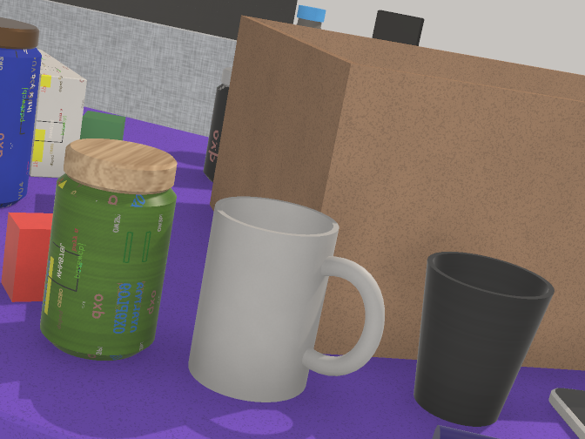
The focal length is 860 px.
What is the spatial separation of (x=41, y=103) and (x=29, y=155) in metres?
0.089

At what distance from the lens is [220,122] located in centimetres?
84.1

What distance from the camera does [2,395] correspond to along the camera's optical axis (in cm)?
39.9

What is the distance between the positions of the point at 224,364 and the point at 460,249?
0.543ft

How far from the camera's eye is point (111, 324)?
1.443ft

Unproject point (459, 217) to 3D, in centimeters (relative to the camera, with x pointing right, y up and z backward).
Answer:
(9.8, 0.1, -50.8)

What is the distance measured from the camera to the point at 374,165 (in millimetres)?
484

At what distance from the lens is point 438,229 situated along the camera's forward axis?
19.97 inches

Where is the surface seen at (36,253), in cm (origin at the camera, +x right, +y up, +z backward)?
(-14.8, -2.0, -49.8)

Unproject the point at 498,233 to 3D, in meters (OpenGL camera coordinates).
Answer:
(0.123, -0.009, -0.518)

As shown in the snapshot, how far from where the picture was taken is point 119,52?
1.186 m

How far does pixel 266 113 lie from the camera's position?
0.622 meters

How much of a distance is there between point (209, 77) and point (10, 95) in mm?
544

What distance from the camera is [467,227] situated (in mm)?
512

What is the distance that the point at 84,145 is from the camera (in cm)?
44.1
